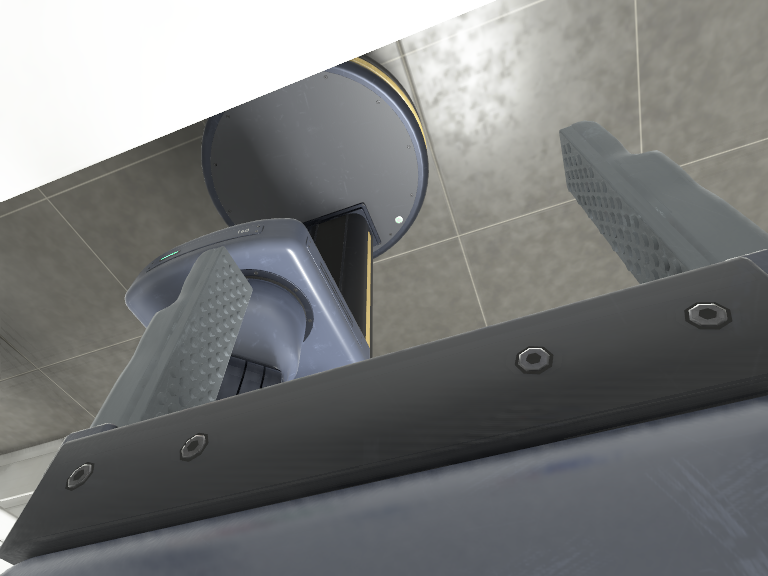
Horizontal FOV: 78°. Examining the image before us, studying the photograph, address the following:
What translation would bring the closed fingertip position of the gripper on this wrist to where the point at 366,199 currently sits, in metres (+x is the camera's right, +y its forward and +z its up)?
(-0.048, 1.103, 0.211)

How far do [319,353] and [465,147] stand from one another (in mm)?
937

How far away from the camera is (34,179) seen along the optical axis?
574 millimetres

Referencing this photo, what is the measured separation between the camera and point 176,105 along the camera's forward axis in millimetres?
525

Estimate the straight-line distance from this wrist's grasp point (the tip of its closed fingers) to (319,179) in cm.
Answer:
111.0

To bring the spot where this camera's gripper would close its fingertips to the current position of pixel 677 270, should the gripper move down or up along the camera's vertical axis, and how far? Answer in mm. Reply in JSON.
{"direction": "down", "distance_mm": 20}

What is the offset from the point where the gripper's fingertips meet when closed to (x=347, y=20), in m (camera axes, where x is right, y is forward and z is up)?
(-0.039, 0.324, 0.247)

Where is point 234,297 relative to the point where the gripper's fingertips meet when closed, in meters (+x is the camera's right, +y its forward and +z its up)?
(-0.051, 0.002, -0.026)

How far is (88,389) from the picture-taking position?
2049 mm

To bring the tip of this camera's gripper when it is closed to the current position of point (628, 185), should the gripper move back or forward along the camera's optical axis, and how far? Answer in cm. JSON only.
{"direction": "back", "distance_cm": 5.0}

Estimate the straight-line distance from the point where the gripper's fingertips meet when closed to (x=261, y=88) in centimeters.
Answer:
43.2

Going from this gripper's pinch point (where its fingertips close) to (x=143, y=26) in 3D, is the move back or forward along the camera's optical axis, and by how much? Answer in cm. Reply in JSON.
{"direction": "forward", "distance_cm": 32.5}

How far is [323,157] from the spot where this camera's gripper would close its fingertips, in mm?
1087

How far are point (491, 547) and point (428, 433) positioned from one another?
0.051 ft

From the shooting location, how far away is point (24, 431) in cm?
221.2

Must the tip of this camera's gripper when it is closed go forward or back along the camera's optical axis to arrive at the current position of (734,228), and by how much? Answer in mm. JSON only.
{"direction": "back", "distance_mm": 71}

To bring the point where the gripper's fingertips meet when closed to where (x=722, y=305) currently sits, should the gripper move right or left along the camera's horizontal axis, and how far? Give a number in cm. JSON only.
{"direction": "right", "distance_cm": 3.9}

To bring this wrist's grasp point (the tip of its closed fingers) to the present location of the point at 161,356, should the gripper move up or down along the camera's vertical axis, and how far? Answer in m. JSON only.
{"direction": "down", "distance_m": 0.040}

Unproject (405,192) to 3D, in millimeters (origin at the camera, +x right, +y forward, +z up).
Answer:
(56, 1247, 251)

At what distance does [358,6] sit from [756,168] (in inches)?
62.12
